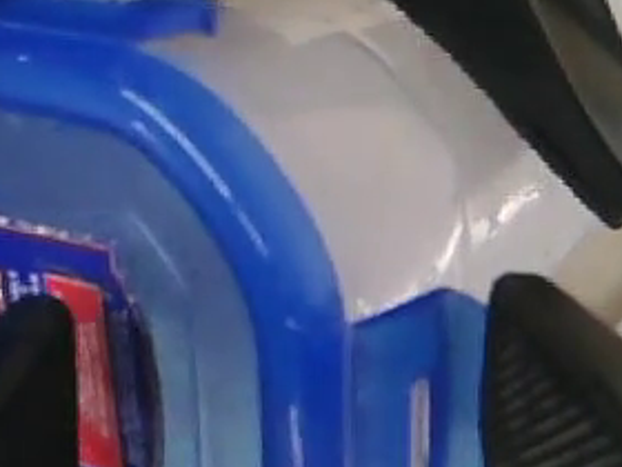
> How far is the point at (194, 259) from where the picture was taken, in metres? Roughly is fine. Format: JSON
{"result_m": 0.12}
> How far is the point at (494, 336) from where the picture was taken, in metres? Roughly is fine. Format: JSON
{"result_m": 0.12}
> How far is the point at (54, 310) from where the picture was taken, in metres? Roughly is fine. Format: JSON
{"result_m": 0.11}
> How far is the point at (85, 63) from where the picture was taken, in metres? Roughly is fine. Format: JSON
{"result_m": 0.12}
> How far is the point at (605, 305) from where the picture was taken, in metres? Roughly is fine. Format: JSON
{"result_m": 0.28}
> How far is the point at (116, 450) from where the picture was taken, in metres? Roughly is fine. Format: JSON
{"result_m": 0.13}
